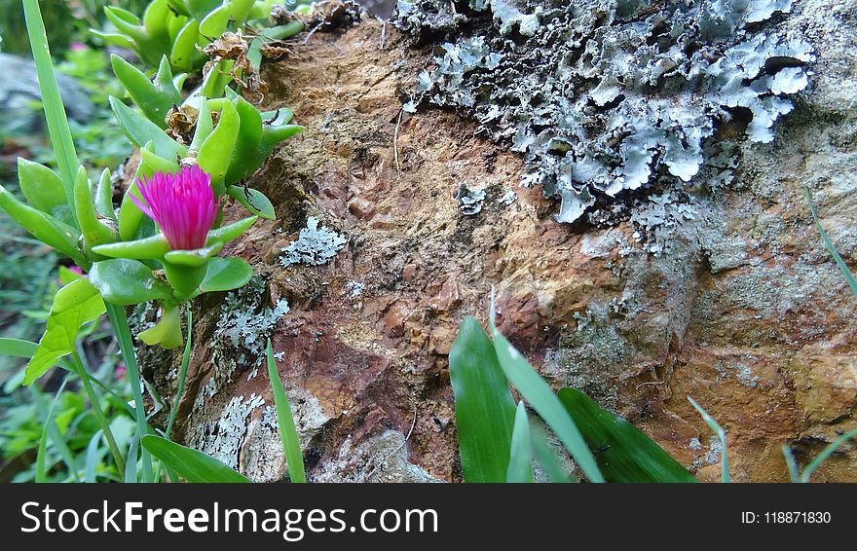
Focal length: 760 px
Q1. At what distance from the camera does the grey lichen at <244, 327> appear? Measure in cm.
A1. approximately 16.8 cm

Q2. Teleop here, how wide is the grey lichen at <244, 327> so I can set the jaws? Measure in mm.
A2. approximately 11 mm

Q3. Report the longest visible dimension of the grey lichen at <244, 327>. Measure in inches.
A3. approximately 0.9 in

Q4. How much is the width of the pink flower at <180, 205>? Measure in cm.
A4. approximately 1.5 cm

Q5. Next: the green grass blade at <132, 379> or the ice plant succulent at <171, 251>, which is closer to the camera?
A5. the ice plant succulent

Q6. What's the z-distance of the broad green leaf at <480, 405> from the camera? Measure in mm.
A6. approximately 139 mm

